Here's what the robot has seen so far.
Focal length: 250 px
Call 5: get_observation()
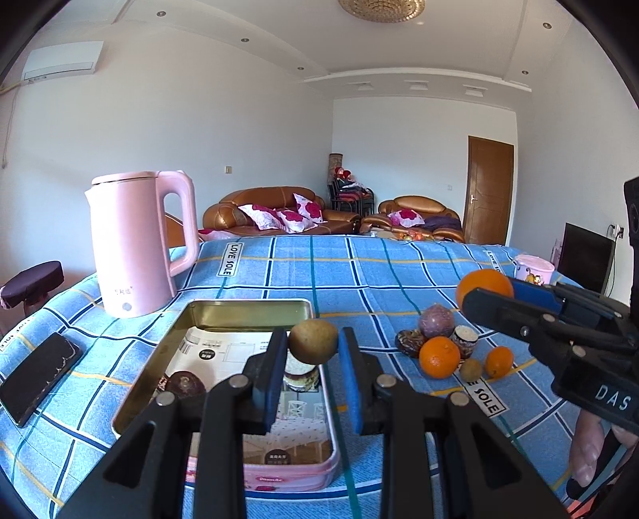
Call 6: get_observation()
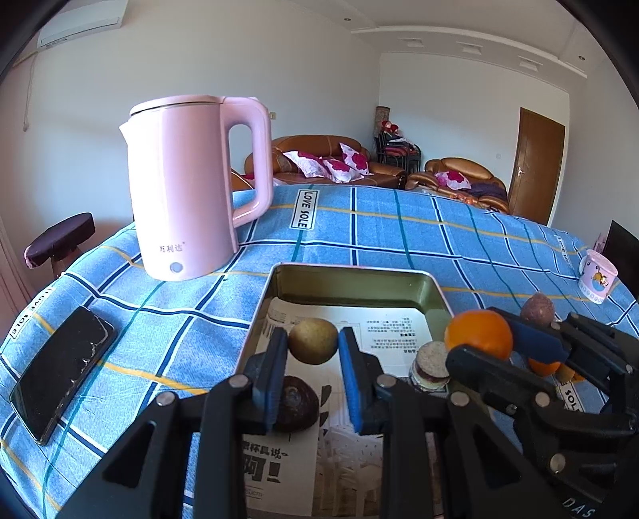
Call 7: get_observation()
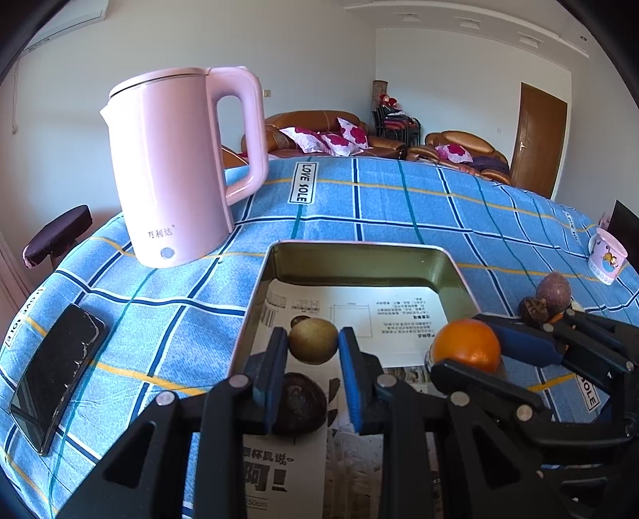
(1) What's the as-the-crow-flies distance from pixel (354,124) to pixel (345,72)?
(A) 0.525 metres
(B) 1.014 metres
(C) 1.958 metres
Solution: B
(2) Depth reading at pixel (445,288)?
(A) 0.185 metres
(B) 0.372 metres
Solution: A
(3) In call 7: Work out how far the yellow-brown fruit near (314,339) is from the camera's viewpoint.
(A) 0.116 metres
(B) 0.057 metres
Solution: A
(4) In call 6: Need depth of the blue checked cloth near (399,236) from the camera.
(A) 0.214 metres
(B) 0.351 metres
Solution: B
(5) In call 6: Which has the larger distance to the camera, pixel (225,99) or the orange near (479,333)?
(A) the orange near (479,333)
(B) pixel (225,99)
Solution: B
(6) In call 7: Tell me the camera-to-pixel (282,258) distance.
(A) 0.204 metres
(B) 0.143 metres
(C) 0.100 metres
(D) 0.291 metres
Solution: A
